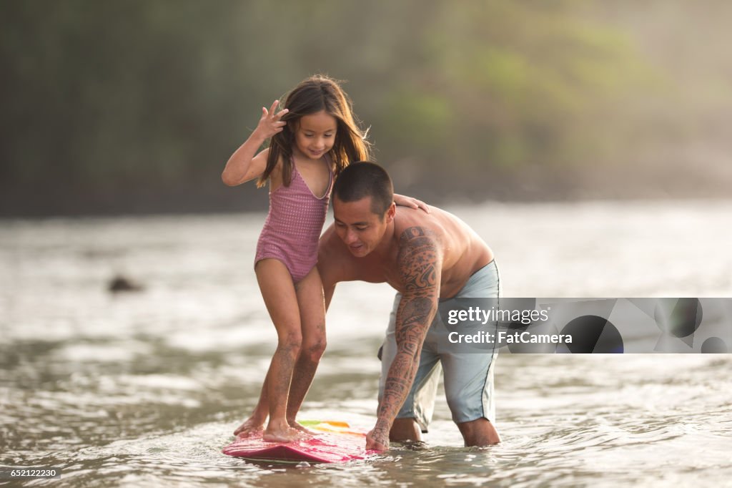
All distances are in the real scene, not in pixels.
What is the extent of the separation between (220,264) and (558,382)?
88.2ft

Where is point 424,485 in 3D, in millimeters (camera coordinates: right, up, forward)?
(281, -1163, 8953)

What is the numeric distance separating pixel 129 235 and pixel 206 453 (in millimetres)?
53878

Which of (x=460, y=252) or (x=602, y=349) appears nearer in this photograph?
(x=460, y=252)

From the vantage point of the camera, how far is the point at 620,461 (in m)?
9.23

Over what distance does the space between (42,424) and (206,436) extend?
5.50ft

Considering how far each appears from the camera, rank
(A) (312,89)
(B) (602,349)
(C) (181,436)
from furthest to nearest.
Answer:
1. (B) (602,349)
2. (C) (181,436)
3. (A) (312,89)

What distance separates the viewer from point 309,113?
975 cm

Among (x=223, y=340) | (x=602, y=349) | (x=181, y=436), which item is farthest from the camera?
(x=223, y=340)

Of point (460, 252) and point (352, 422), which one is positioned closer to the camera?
point (460, 252)

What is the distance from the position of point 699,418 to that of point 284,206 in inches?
117

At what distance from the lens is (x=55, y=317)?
2519 centimetres

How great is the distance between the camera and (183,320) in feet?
80.5

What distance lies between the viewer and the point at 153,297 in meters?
30.0

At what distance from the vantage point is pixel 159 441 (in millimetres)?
11508

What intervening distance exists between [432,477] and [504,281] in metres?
24.0

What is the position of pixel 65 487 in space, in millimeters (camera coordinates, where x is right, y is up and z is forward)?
(-1470, -1190, 9086)

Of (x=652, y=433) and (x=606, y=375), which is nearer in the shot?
(x=652, y=433)

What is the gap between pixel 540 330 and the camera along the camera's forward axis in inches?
485

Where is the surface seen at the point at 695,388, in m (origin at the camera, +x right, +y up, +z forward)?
(2.50, -1.09, 14.09)

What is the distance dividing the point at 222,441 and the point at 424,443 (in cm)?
124

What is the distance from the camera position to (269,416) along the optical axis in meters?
9.88

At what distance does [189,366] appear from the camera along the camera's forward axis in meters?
17.9
